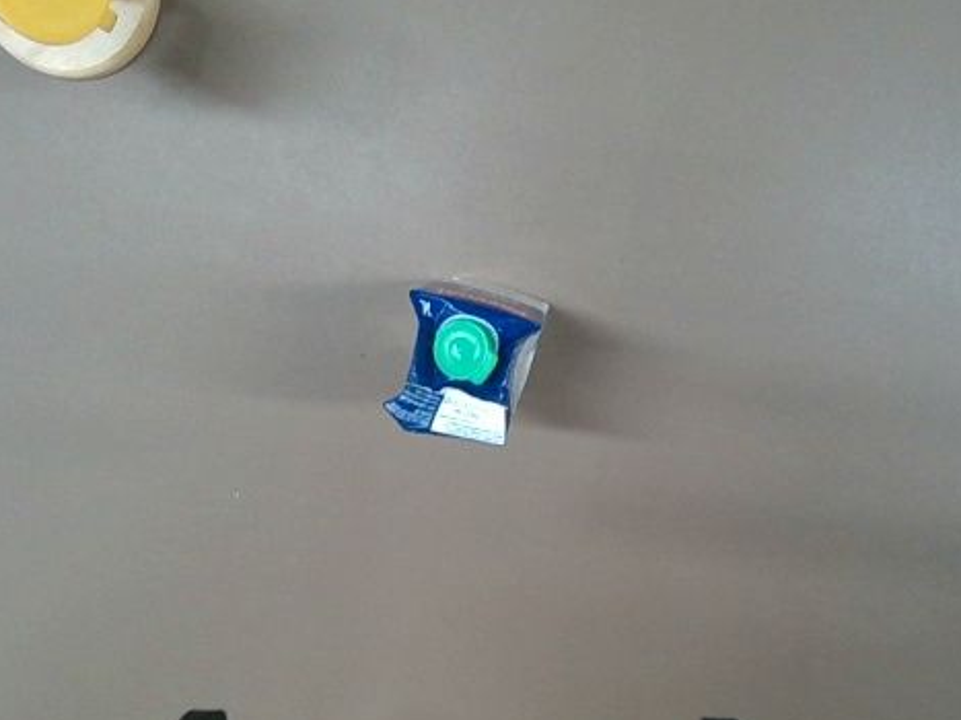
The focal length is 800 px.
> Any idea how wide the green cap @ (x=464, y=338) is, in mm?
32mm
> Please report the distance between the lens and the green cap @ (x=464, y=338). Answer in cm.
40.5cm
